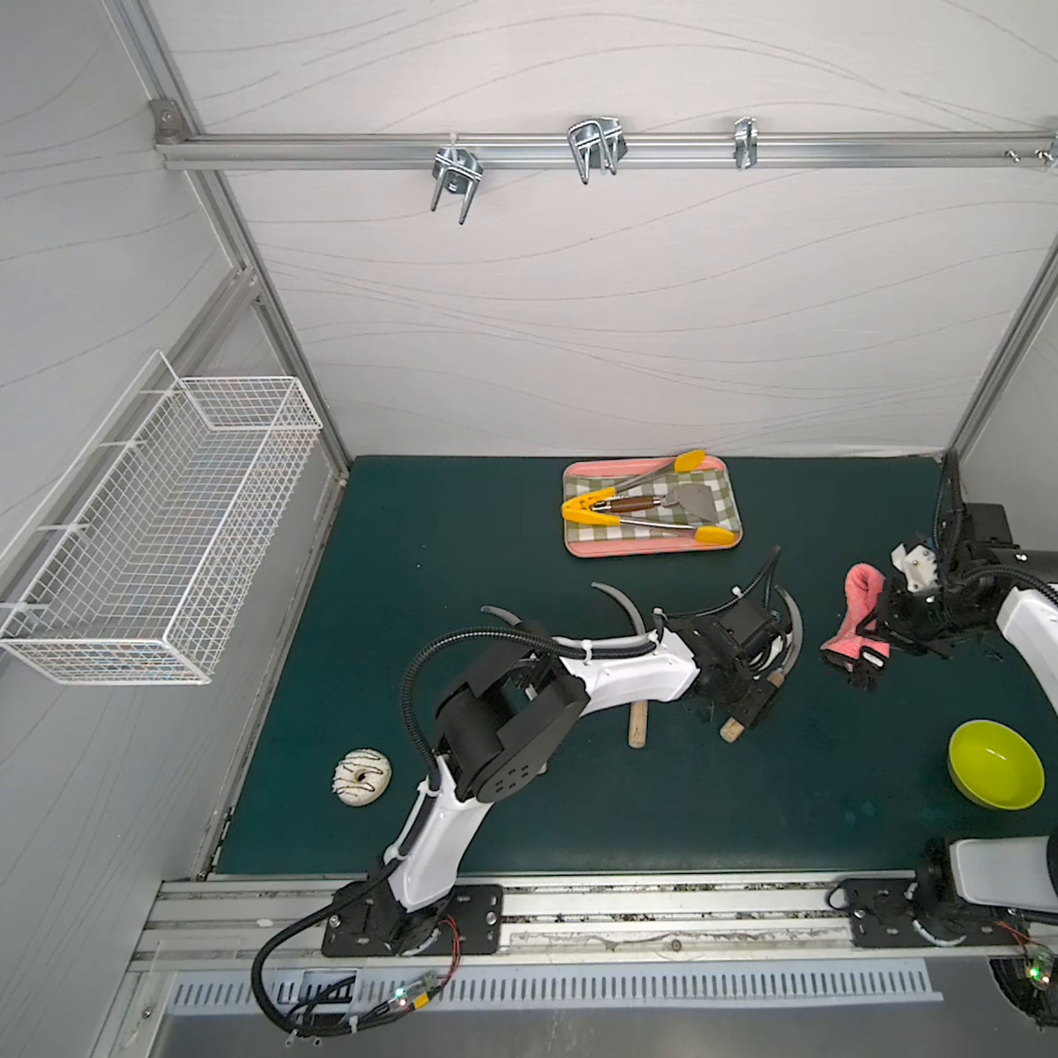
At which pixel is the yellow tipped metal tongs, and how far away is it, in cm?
(578, 509), 111.6 cm
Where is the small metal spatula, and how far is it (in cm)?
(698, 500), 116.7 cm
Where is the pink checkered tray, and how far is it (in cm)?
(633, 504), 113.4 cm
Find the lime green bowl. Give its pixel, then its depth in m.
(995, 766), 0.866 m
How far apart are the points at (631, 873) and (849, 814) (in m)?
0.290
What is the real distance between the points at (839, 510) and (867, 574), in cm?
37.1
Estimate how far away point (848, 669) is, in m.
0.826
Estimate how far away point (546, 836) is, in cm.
85.9
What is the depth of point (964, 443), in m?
1.223
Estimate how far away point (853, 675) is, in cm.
82.6
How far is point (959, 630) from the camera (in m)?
0.707
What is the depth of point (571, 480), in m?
1.191
